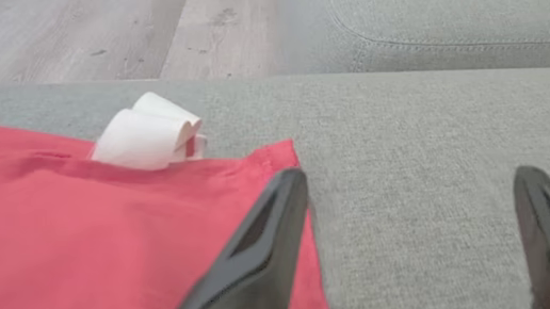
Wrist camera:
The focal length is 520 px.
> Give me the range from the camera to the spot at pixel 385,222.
about 202 mm
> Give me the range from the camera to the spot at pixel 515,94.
about 298 mm
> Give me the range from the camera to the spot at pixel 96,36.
about 1385 mm
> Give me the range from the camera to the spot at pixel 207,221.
about 190 mm
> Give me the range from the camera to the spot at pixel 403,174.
about 227 mm
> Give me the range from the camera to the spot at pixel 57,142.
about 217 mm
